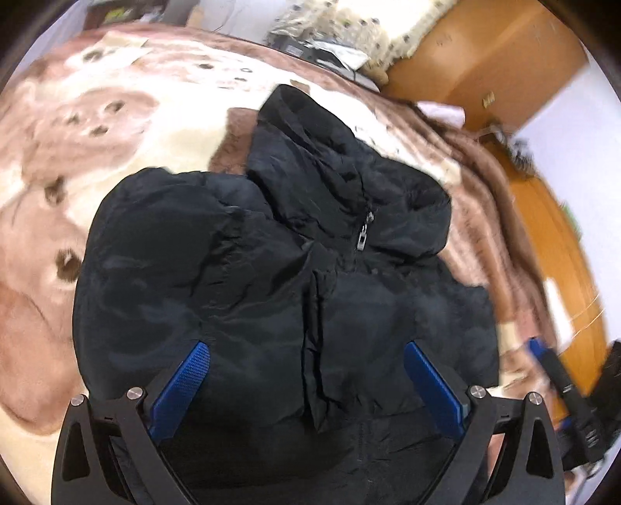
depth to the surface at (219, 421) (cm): 13.0
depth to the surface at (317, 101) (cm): 51.4
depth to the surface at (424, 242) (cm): 29.7
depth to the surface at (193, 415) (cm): 12.3
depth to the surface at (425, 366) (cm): 8.9
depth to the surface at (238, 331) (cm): 15.3
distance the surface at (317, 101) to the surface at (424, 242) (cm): 48.1
